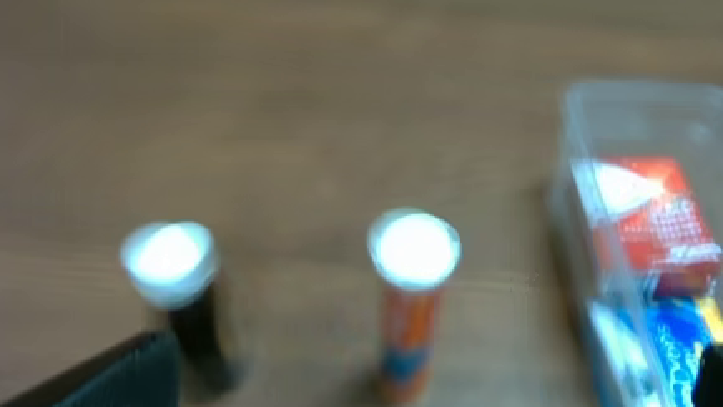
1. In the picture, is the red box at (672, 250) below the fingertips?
No
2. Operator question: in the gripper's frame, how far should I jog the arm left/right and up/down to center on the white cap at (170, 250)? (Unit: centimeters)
left: 12.3; down: 7.0
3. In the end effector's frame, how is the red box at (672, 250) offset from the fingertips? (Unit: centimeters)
right: 14.5; down: 11.7; forward: 20.6
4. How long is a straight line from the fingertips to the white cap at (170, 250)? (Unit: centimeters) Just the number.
19.5
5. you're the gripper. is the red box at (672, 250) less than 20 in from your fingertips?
Yes
